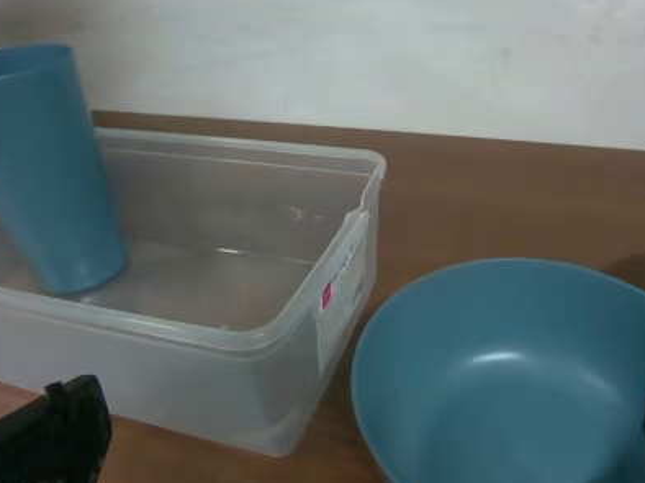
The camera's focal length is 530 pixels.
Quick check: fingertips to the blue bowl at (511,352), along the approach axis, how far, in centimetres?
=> 17.8 centimetres
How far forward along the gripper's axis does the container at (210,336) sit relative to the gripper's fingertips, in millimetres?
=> 110 millimetres
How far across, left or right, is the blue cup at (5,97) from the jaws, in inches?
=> left by 8.5 inches
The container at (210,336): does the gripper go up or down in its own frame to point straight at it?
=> down
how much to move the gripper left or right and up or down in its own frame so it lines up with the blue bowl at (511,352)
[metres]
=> right by 0.086 metres, down by 0.135 metres
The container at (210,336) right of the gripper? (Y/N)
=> N
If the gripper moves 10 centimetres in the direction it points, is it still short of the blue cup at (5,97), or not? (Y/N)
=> Y
